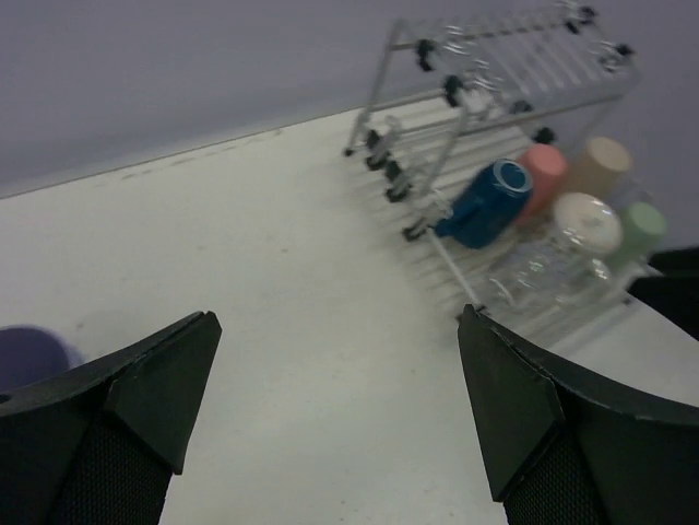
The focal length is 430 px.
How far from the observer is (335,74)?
695mm

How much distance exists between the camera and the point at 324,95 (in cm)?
71.7

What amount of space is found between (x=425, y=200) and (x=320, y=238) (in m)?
0.15

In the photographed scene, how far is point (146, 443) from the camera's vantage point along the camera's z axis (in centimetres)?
10.3

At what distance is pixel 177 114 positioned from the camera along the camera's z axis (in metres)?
0.60

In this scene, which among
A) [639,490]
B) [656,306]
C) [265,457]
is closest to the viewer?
[639,490]

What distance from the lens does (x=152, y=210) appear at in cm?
56.1

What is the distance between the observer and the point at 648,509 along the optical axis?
0.06 meters

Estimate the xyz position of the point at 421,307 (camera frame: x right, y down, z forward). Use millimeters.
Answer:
(89, 58, 585)

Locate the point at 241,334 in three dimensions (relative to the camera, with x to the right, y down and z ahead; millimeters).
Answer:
(-138, 82, 512)

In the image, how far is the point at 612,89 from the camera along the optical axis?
1.879 feet

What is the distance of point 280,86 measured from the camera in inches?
25.71

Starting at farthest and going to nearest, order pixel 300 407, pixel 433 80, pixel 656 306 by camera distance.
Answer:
pixel 433 80 > pixel 300 407 > pixel 656 306

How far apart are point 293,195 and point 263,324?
7.93 inches

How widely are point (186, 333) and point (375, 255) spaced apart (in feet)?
1.59

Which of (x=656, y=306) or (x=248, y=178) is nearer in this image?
(x=656, y=306)

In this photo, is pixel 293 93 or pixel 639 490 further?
pixel 293 93

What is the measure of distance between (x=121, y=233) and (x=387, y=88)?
51.3 centimetres

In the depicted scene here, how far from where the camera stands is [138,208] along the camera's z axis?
557 mm

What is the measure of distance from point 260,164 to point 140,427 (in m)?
0.57

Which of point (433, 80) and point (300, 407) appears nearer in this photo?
point (300, 407)

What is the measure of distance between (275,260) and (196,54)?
282 mm

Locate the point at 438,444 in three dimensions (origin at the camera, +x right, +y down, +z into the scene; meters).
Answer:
(0.098, 0.213, 0.506)
